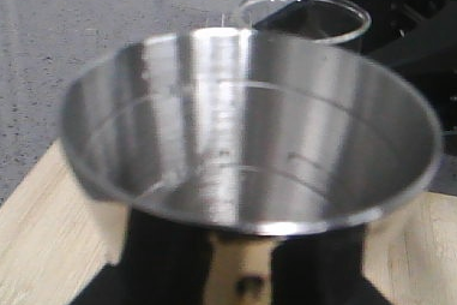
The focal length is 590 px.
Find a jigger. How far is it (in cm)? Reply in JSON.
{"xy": [251, 149], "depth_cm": 9.8}
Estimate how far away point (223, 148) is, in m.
0.098
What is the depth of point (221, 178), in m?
0.100
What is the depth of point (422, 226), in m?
0.284
